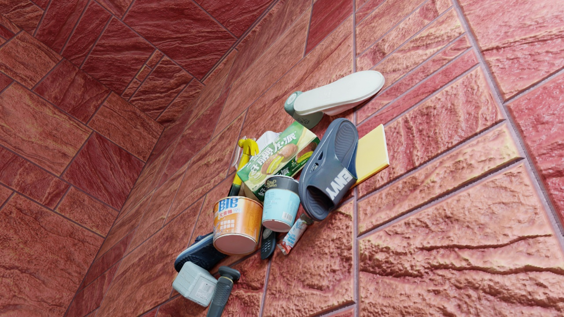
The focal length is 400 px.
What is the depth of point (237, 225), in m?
1.058
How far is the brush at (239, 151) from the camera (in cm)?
151.8
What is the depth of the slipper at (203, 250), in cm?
124.7
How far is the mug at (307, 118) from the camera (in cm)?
127.1
